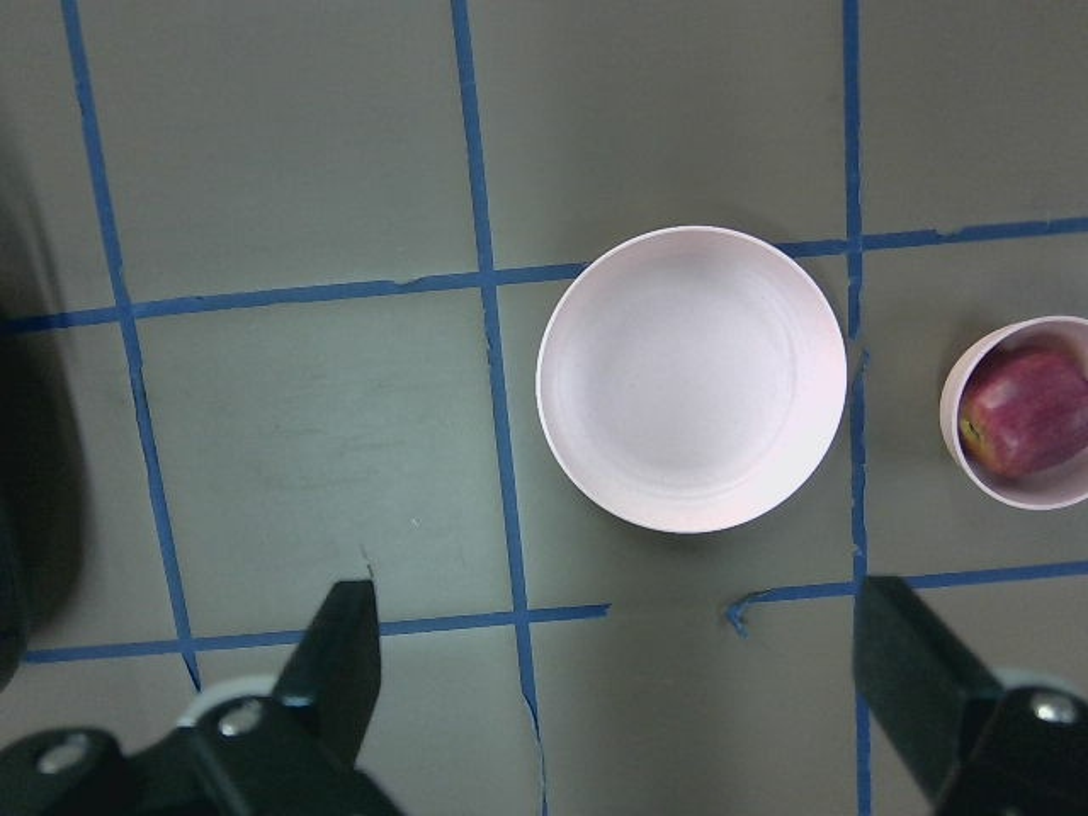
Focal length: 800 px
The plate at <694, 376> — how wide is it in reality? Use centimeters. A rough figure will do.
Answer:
I'd estimate 20 centimeters.
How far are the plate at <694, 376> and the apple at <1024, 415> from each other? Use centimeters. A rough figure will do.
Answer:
Approximately 20 centimeters.
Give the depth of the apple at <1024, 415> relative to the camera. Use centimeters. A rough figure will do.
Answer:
Maybe 47 centimeters.
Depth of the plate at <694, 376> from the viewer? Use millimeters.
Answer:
The plate at <694, 376> sits about 522 millimeters away.
